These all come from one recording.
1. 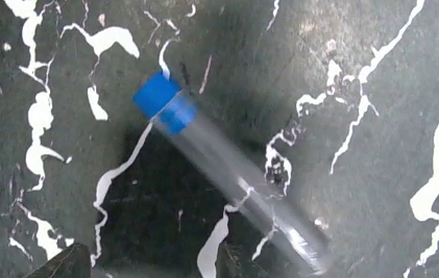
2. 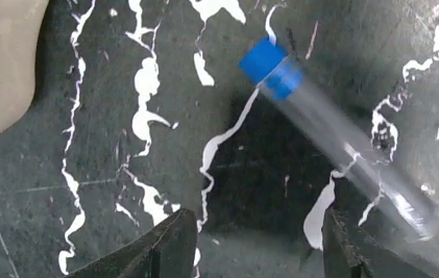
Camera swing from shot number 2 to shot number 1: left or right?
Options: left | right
right
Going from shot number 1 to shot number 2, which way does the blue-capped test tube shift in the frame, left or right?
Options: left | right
right
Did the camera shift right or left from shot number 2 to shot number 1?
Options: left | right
right
